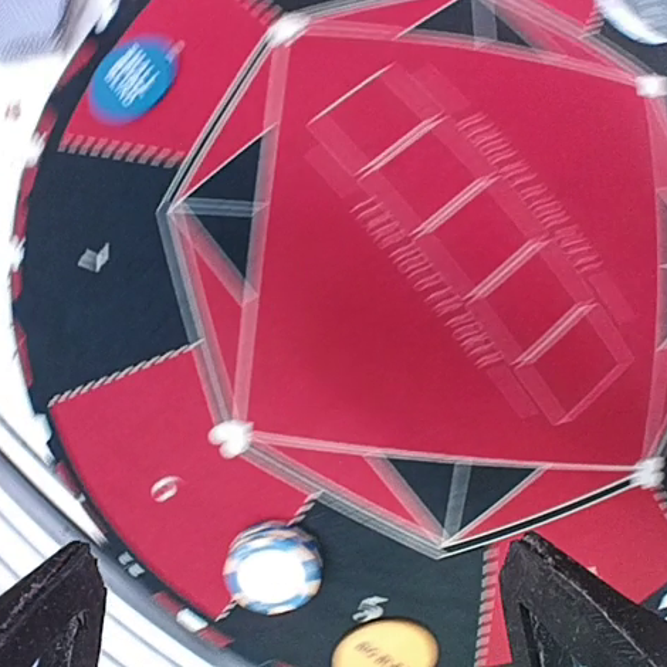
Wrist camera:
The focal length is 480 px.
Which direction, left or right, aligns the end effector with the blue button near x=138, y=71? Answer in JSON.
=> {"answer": "left"}
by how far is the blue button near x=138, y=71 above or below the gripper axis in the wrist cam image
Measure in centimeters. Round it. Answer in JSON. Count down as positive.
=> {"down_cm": -11}
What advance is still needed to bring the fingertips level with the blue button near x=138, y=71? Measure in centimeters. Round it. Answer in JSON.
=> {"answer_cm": 20}
